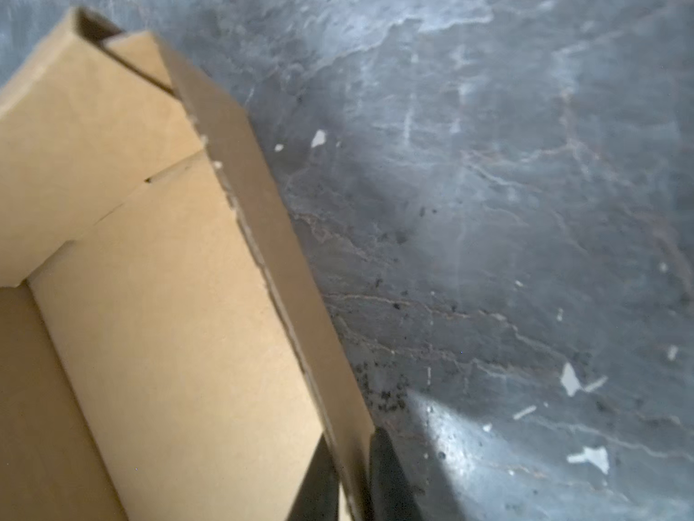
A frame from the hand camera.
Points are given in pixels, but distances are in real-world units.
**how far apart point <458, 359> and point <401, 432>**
That's roughly 3.5 centimeters.

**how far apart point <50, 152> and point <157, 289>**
That's roughly 6.0 centimeters.

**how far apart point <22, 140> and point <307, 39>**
That's roughly 9.1 centimeters.

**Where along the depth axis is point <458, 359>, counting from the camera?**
10.4 centimeters or so.

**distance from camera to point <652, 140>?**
8.1 centimeters from the camera.

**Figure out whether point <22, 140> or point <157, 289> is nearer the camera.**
Should be point <22, 140>.

